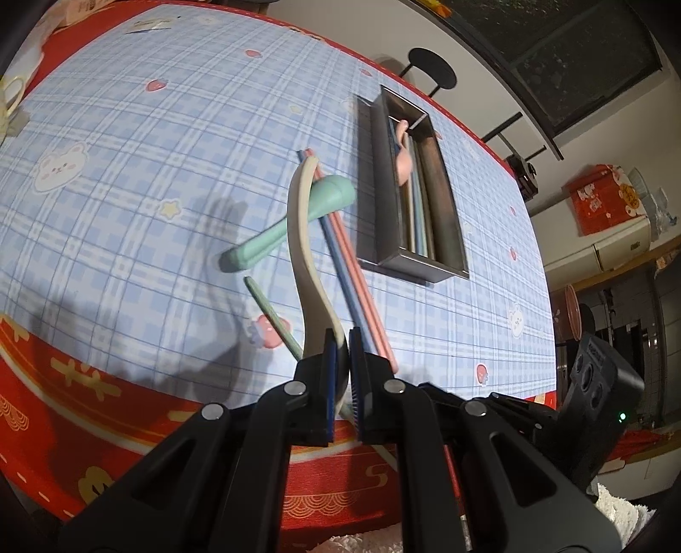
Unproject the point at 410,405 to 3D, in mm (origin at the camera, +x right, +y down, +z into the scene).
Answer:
(21, 39, 68)

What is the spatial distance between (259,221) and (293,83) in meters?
0.224

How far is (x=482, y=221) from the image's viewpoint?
1.279 ft

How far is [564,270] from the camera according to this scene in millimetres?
1349

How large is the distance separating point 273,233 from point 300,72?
274mm

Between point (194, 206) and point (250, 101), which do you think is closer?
point (194, 206)

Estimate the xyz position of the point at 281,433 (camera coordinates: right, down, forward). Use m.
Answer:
(-0.015, 0.042, 0.058)

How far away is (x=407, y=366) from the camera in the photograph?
219mm

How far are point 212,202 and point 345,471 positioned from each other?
0.230m

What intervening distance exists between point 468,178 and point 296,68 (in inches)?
13.76

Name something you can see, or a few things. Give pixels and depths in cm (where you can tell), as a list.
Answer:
- pink spoon (402,162)
- cream spoon (300,238): 12.3 cm
- metal tray (426,266): 21.6 cm
- black stool (430,72): 82.4 cm
- blue chopstick (341,268): 21.3 cm

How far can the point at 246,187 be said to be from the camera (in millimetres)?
197

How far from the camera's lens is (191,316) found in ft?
0.486

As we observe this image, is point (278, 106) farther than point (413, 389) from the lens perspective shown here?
Yes

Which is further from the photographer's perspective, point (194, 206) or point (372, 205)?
point (372, 205)

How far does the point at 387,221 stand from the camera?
0.235 meters

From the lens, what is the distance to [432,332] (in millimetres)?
248

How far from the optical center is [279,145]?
22.9 cm
